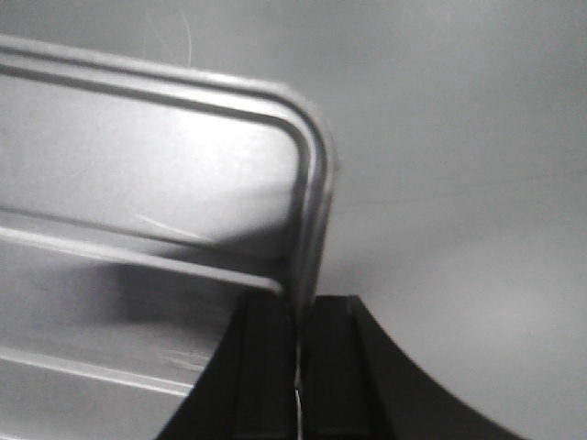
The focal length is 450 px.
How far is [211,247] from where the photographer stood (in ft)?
0.43

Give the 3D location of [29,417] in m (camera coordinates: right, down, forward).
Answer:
(-0.088, 0.071, 0.153)

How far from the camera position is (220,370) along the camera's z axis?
0.09m

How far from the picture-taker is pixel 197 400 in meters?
0.07

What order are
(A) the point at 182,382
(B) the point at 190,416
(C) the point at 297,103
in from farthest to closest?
(A) the point at 182,382 > (C) the point at 297,103 > (B) the point at 190,416

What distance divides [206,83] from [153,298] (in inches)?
2.44

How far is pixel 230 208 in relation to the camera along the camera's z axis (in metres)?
0.13

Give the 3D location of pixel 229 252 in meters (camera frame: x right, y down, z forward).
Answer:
(-0.018, 0.013, 0.129)

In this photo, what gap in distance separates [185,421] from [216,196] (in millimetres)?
66

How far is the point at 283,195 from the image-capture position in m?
0.12

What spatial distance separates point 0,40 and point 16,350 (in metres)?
0.10

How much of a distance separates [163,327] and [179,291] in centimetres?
1.5

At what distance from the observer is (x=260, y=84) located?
0.369 feet

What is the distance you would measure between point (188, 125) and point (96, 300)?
0.06 metres

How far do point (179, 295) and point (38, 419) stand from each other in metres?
0.08

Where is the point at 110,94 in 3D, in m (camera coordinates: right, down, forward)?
(-0.048, -0.029, 0.121)

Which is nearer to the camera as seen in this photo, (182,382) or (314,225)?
(314,225)

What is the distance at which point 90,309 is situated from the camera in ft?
0.44

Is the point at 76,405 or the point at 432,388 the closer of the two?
the point at 432,388

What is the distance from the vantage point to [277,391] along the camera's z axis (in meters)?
0.08

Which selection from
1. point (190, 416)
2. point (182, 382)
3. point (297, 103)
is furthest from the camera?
point (182, 382)

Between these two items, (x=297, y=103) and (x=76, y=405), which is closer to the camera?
(x=297, y=103)

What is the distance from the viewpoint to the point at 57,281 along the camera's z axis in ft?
0.43
